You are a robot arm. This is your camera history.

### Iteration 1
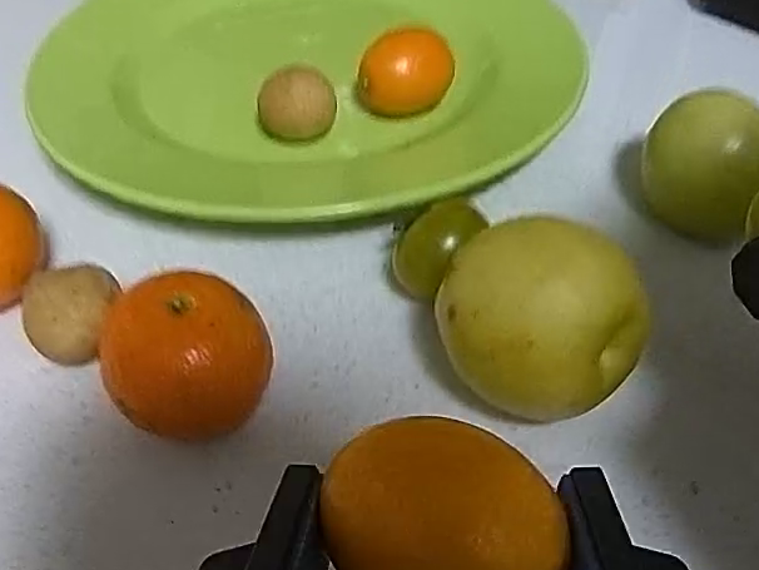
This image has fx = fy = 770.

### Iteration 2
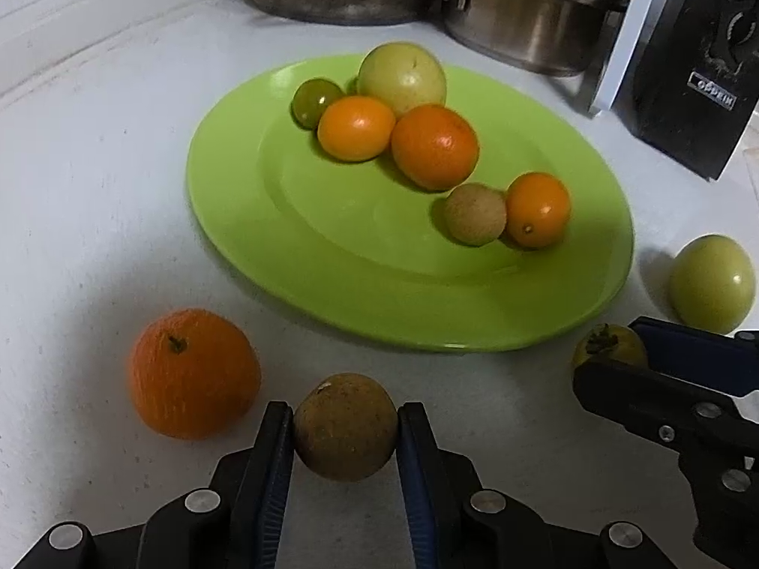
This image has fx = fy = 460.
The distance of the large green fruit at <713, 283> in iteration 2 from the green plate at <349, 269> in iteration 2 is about 16.5 cm.
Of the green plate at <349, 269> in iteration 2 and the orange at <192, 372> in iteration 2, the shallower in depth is the orange.
